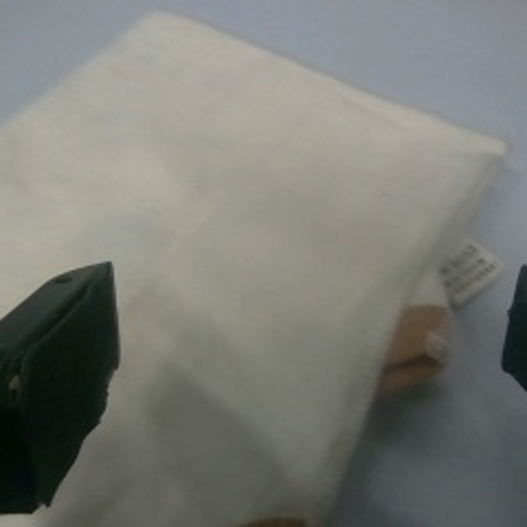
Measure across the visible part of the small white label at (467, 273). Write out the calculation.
Actual size ≈ 1.2 cm
Endpoints: (451, 256), (483, 289)
Size in the image = √((483 - 451)² + (289 - 256)²) = 46 px
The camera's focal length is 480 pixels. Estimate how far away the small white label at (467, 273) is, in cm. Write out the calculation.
Distance = focal length × actual size / size in the image = 480 × 1.2 / 46 = 12.5 cm
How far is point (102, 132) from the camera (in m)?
0.150
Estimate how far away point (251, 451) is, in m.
0.095
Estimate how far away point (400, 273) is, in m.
0.105
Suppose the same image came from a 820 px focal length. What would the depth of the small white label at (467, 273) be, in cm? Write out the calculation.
Distance = focal length × actual size / size in the image = 820 × 1.2 / 46 = 21.4 cm
